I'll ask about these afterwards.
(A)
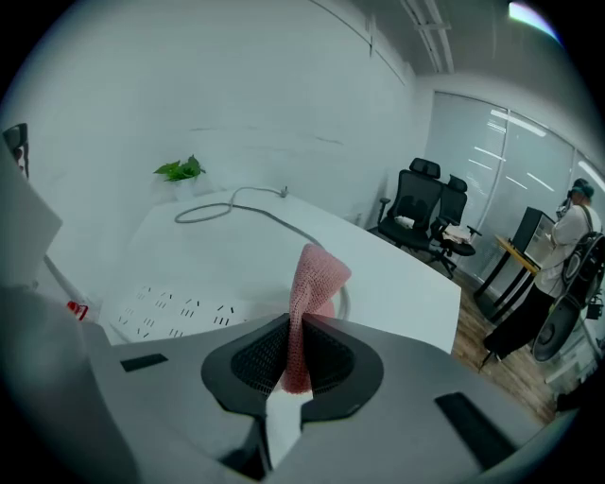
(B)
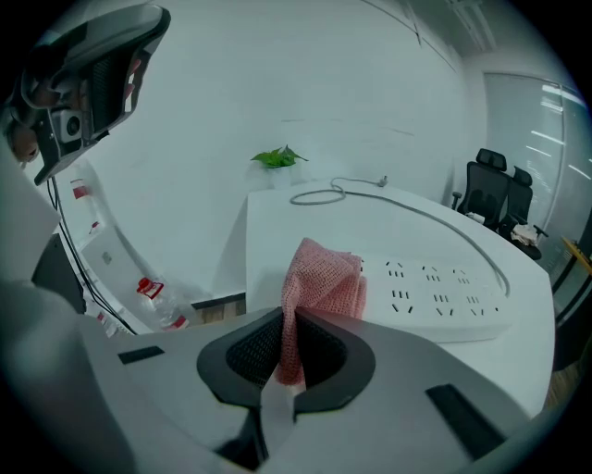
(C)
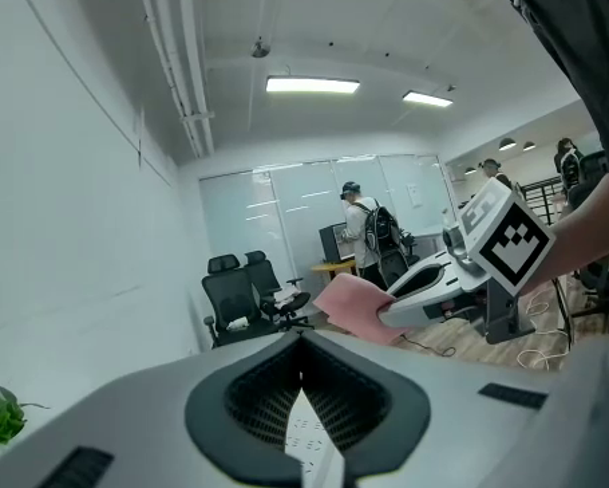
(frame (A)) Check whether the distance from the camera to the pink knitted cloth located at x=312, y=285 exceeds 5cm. Yep
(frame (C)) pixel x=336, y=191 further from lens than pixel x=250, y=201 Yep
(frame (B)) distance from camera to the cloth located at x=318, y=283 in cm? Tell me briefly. Roughly 11.5cm from the viewpoint.
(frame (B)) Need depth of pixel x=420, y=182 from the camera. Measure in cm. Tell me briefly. Its depth is about 96.6cm.
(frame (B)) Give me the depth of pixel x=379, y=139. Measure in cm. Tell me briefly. Estimated at 69.3cm.
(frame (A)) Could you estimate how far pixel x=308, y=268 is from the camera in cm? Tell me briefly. Depth: 11.7cm.
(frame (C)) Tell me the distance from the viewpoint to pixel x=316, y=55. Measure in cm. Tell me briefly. Pixel x=316, y=55 sits about 220.7cm away.
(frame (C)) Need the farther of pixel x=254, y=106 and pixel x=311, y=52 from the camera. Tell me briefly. Pixel x=254, y=106 is more distant.
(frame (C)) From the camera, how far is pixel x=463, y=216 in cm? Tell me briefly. It's roughly 19.3cm from the lens.
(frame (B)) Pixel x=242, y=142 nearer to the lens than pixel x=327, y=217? Nope
